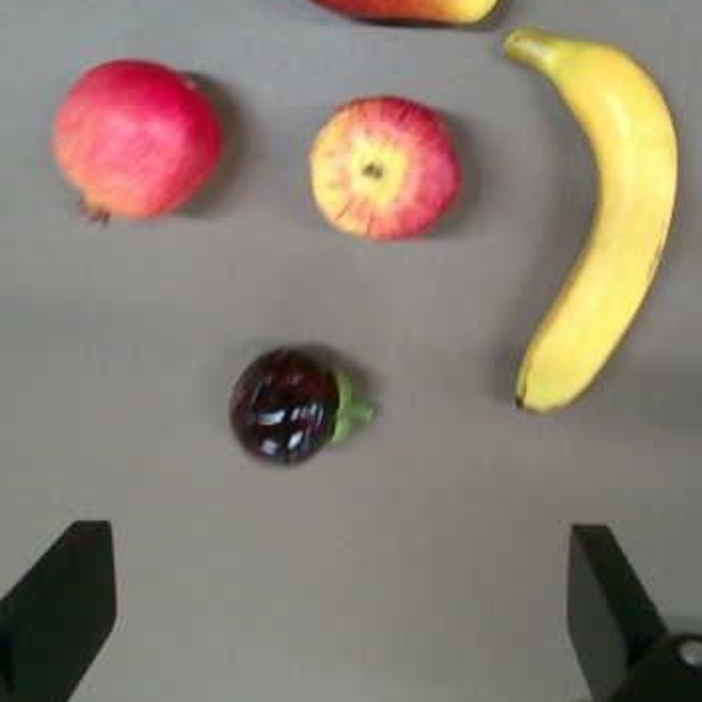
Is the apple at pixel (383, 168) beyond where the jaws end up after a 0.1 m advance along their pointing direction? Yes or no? yes
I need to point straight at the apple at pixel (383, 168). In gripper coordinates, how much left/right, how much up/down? 0.3 in to the right and 3.7 in up
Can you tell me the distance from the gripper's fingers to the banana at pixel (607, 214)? 9.8 in
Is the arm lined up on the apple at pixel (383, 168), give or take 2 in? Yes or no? no
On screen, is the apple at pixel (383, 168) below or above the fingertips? above
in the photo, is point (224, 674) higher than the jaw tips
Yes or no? no
